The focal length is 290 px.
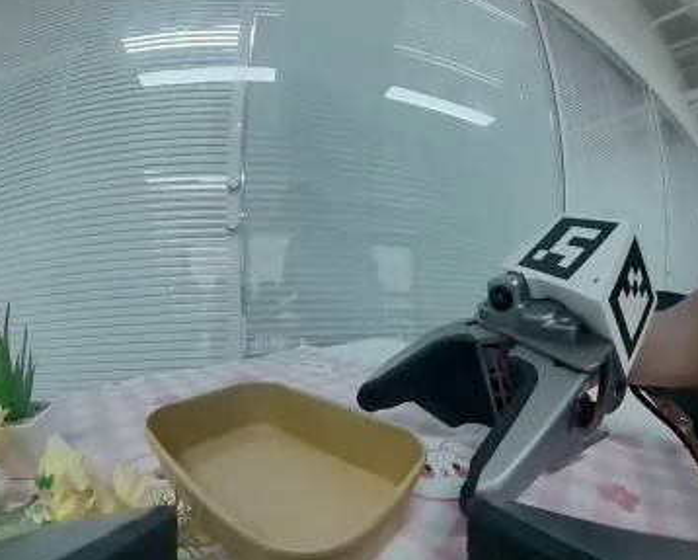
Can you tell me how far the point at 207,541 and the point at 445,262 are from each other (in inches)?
32.87

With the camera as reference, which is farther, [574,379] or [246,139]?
[246,139]

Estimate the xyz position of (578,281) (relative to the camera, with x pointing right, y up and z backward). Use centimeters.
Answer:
(12.5, 0.6, -14.3)

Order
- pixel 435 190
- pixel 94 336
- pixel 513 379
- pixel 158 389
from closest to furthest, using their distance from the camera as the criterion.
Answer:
1. pixel 513 379
2. pixel 158 389
3. pixel 94 336
4. pixel 435 190

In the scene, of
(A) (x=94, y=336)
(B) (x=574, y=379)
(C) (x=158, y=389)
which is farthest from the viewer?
(A) (x=94, y=336)

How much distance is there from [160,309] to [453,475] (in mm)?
700

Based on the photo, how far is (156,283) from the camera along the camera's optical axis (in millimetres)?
630

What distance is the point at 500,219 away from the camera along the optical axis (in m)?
0.894

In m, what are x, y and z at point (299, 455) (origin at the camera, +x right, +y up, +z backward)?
(-0.037, -0.128, -0.187)

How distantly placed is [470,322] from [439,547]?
0.159m

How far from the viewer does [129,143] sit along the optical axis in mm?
624

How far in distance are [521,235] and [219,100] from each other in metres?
0.943

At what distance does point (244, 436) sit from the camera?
8.09 inches

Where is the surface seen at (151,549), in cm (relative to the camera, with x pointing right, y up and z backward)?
(-6.5, -8.3, -5.6)

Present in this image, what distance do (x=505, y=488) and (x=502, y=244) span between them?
92.7 cm

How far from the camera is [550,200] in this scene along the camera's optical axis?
96.4 centimetres

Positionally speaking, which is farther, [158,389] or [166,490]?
[158,389]

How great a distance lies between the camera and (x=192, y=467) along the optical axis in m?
0.160

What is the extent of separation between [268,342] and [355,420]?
1.824 ft

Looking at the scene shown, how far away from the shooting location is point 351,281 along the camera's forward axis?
76.1 centimetres

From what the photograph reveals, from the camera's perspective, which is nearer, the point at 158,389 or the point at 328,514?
the point at 328,514

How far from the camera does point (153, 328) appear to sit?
620mm

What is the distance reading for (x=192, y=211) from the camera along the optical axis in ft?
2.161
